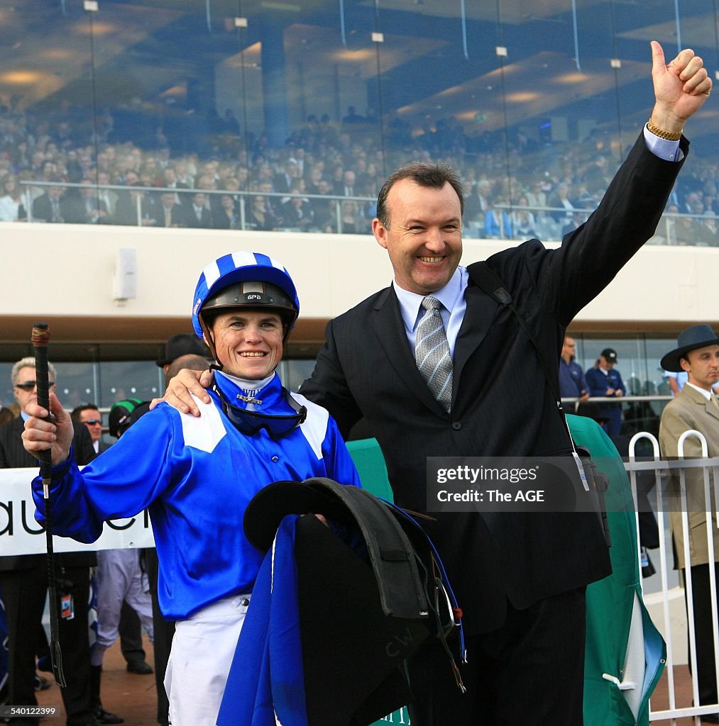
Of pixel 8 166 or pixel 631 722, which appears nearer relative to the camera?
pixel 631 722

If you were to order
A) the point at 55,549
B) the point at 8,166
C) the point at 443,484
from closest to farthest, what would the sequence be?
the point at 443,484 < the point at 55,549 < the point at 8,166

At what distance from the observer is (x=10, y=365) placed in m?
14.0

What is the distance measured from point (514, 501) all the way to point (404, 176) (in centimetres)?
88

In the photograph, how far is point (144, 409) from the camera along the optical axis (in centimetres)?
492

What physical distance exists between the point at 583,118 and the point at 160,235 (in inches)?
303

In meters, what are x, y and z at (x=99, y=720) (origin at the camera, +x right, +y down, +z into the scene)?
(-1.39, 1.91, 5.66)

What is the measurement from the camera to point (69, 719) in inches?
209

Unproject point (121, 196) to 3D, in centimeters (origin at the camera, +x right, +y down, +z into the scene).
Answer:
(-306, -213, 1360)

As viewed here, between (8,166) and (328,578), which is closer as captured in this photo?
(328,578)

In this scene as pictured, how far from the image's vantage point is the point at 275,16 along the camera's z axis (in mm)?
14945

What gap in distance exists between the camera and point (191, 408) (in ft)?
7.77

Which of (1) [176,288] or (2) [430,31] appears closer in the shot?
(1) [176,288]

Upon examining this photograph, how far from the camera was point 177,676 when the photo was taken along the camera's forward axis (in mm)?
2287

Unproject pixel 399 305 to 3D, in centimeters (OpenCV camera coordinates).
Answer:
(11, -15, 283)

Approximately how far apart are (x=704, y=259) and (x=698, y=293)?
1.87 ft

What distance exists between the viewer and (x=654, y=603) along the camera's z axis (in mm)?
7691

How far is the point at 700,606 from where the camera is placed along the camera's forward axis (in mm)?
5152

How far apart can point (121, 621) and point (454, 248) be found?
5157 mm

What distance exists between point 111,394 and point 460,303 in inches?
483

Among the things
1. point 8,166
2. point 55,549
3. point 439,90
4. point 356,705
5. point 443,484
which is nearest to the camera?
point 356,705

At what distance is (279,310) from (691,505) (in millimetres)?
3125

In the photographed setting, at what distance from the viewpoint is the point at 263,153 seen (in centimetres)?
1471
